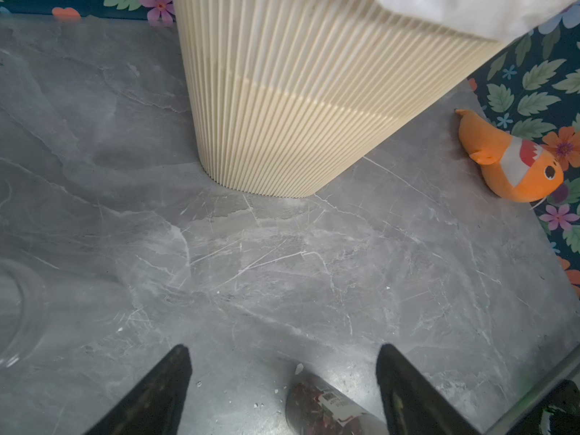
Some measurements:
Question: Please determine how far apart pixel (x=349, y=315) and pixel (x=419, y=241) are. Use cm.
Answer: 18.7

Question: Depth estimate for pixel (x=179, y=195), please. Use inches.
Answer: 12.6

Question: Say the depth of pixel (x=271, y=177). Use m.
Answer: 0.305

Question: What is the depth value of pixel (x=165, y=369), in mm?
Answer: 77

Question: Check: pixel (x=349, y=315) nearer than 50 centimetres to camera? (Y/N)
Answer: Y

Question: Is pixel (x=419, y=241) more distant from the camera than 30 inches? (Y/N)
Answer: N

